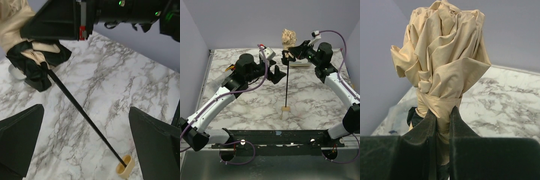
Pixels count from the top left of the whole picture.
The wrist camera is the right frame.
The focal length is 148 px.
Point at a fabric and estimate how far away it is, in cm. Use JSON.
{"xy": [443, 49], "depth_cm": 10.3}
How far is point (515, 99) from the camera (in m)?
0.494
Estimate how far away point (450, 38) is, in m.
0.104
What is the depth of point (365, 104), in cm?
71.7
